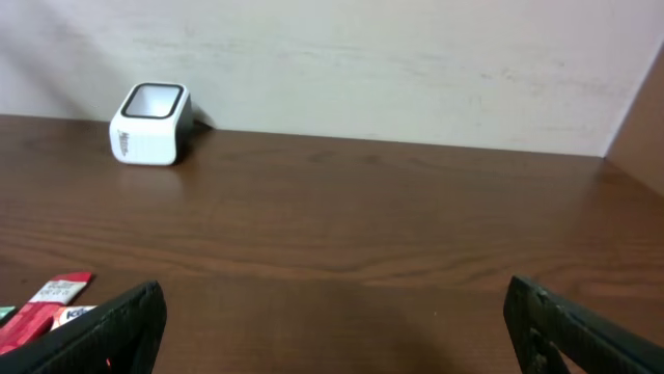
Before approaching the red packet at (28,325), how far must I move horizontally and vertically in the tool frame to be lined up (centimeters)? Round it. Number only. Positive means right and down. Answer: -22, 13
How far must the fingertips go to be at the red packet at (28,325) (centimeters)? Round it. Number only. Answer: 28
